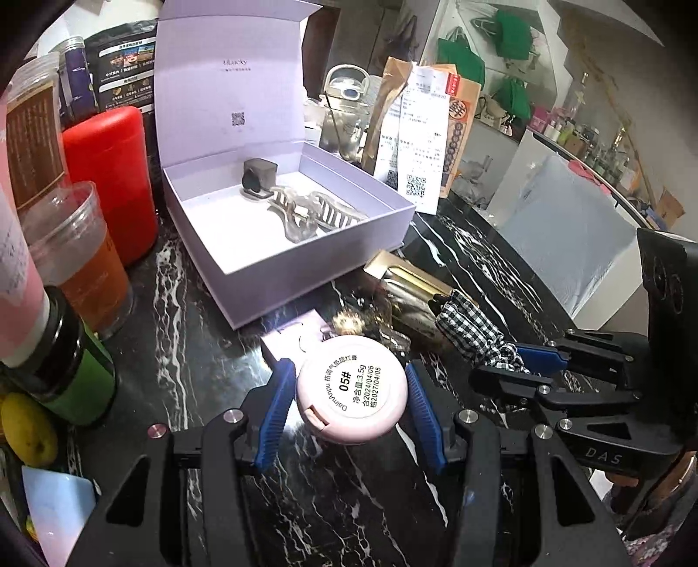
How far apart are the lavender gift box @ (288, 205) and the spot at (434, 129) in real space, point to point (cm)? 26.3 cm
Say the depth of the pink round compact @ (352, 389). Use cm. 10.4 cm
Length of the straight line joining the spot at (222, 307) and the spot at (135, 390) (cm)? 9.9 cm
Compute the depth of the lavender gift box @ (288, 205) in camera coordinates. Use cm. 26.8 cm
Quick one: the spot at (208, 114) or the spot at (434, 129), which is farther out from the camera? The spot at (434, 129)
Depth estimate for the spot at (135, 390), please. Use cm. 14.1 cm
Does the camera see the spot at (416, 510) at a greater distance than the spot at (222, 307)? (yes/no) No
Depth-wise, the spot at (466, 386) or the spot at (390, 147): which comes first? The spot at (466, 386)
